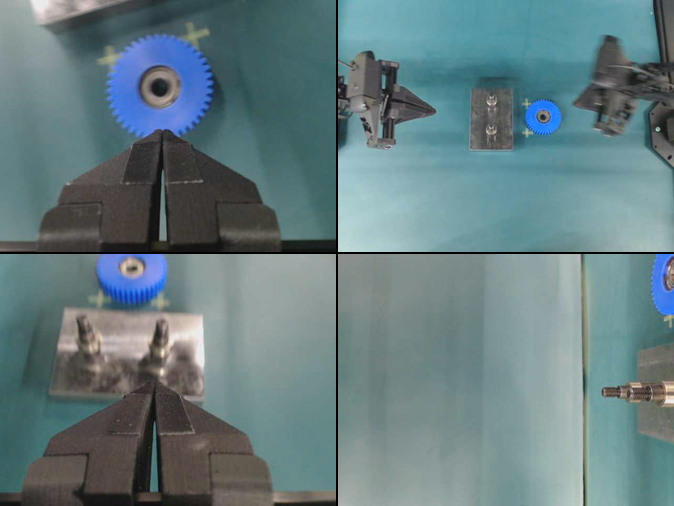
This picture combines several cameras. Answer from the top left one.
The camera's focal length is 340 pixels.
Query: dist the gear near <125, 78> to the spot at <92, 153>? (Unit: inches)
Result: 2.8 inches
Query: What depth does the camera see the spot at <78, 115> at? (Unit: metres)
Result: 0.291 metres
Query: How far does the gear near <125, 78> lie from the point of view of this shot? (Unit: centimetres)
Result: 26.8 centimetres
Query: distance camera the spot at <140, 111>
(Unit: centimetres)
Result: 26.6 centimetres
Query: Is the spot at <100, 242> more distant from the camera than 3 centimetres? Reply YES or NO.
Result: YES
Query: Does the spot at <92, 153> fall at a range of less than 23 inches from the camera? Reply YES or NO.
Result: YES
